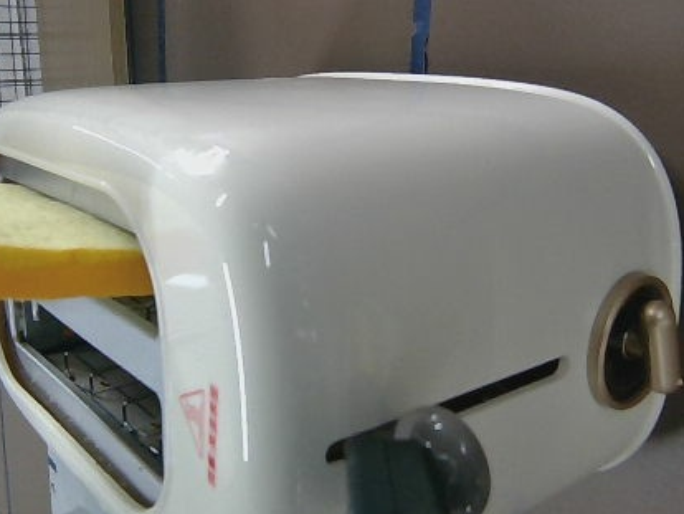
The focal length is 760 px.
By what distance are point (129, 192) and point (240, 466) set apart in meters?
0.069

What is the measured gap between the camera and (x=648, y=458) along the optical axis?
0.895 feet

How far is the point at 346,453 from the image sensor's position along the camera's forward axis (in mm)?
155

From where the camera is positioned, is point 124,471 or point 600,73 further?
point 600,73

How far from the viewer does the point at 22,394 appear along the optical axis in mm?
286

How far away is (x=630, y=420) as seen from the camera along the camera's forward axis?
0.234m

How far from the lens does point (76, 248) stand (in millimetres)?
189

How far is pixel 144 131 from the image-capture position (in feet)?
0.619

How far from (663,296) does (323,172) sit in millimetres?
115

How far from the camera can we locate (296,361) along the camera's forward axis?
0.158 m

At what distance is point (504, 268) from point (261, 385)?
7.0cm

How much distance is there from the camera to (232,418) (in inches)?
6.38

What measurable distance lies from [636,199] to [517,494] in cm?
9.1

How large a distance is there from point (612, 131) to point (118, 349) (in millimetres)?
161

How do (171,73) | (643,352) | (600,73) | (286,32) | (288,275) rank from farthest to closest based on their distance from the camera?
(171,73) → (286,32) → (600,73) → (643,352) → (288,275)

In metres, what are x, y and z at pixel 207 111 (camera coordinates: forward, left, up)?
(0.198, 0.035, 0.038)

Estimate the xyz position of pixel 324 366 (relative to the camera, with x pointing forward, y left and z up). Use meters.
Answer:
(0.160, 0.004, -0.022)

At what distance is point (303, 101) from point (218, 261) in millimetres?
71

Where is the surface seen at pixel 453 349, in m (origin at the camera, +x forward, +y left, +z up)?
(0.180, -0.026, -0.021)

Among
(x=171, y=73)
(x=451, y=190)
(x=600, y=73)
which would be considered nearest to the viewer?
(x=451, y=190)

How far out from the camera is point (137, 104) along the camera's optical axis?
21.2cm

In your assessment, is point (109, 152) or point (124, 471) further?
point (124, 471)

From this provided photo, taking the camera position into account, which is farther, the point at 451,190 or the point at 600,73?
the point at 600,73
